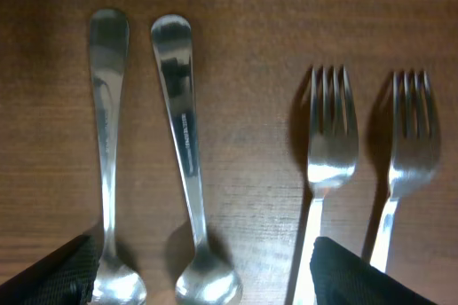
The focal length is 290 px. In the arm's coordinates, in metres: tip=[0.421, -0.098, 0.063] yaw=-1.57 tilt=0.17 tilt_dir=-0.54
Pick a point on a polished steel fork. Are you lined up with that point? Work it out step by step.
Polished steel fork: at (414, 154)
Going straight down, the gripper lands at: (190, 170)
Error right in the picture ≈ 0.119 m
Error up in the picture ≈ 0.013 m
Picture right, in the arm's axes = (cos(yaw), sin(yaw)) = (cos(-1.57), sin(-1.57)) = (0.001, -1.000)
Picture up, in the arm's axes = (-sin(yaw), cos(yaw)) = (1.000, 0.001)
Move = error right · picture right + error up · picture up = 0.119 · (0.001, -1.000) + 0.013 · (1.000, 0.001) = (0.013, -0.119) m
New position = tip + move = (0.421, -0.098) + (0.013, -0.119) = (0.434, -0.217) m
Length of the move = √(0.013² + (-0.119)²) = 0.120 m
Lined up (within 0.02 m)? 0.120 ≥ 0.02, so no
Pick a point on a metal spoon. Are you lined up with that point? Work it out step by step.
Metal spoon: at (208, 285)
Going straight down, the gripper lands at: (190, 170)
Error right in the picture ≈ 0.011 m
Error up in the picture ≈ -0.078 m
Picture right, in the arm's axes = (cos(yaw), sin(yaw)) = (cos(-1.57), sin(-1.57)) = (0.001, -1.000)
Picture up, in the arm's axes = (-sin(yaw), cos(yaw)) = (1.000, 0.001)
Move = error right · picture right + error up · picture up = 0.011 · (0.001, -1.000) + (-0.078) · (1.000, 0.001) = (-0.078, -0.011) m
New position = tip + move = (0.421, -0.098) + (-0.078, -0.011) = (0.343, -0.109) m
Length of the move = √((-0.078)² + (-0.011)²) = 0.079 m
Lined up (within 0.02 m)? 0.079 ≥ 0.02, so no
